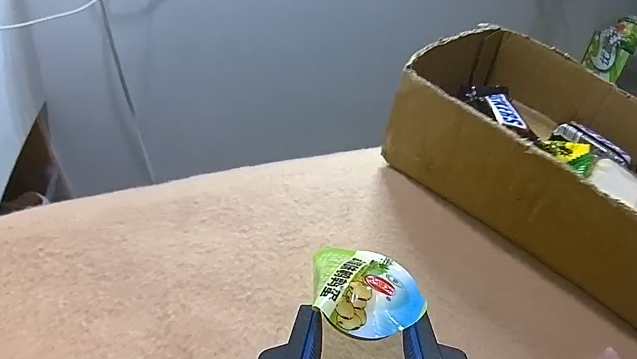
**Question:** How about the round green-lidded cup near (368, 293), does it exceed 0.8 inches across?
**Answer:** yes

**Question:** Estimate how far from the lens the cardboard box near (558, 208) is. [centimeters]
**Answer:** 16.0

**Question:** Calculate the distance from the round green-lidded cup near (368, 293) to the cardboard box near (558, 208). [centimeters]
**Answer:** 10.4

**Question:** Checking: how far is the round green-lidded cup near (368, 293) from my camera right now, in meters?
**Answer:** 0.110

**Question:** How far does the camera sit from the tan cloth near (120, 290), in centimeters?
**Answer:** 14.1

